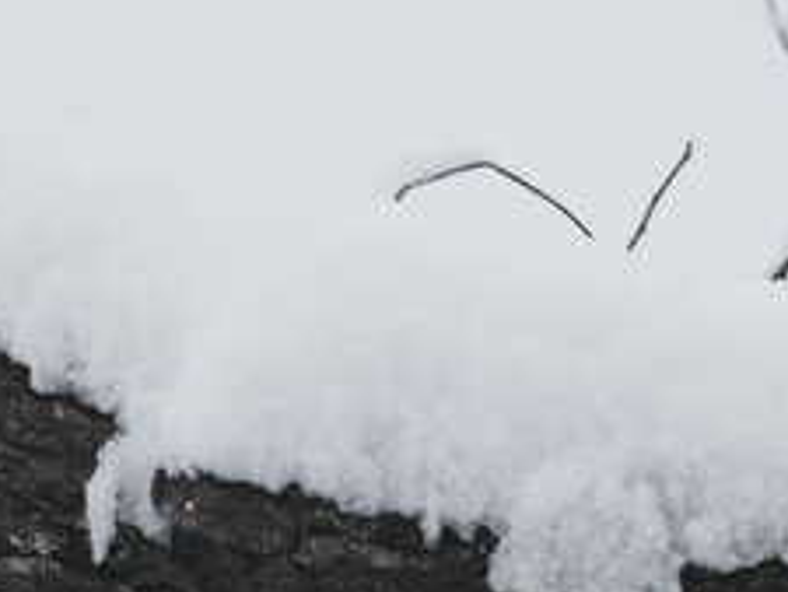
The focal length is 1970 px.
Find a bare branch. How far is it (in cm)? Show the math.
Position in the image: (502, 176)
Edge pixels: (418, 176), (590, 229)
Span in the image = √((590 − 418)² + (229 − 176)²) = 180 px
True span ≈ 14.5 cm
Distance from the camera = focal length × true span ÷ span in the image = 1970 × 14.5 ÷ 180 = 158.7 cm
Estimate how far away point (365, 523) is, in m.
1.359
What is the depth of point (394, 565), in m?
1.363
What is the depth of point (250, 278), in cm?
137.9
